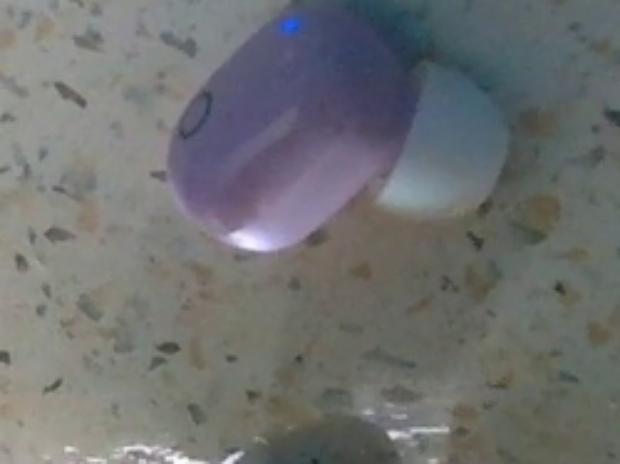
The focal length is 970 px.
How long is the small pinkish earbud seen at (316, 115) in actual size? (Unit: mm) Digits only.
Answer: 25
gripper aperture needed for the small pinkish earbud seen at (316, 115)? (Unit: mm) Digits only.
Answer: 15
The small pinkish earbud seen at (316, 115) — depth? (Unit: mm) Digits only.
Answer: 73
